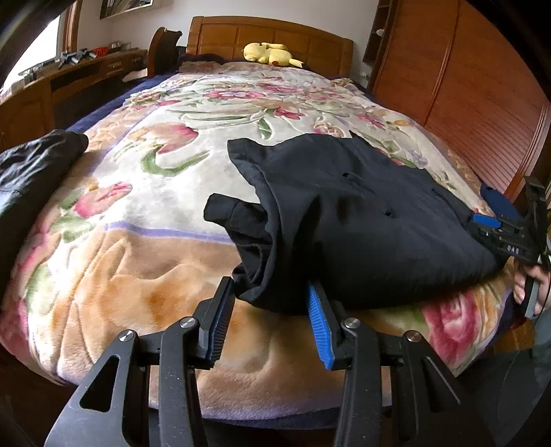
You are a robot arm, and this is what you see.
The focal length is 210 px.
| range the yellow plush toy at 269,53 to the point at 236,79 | 637 mm |
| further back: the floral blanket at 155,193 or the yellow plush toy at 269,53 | the yellow plush toy |
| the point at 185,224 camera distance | 192 mm |
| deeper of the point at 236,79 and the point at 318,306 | the point at 236,79 |
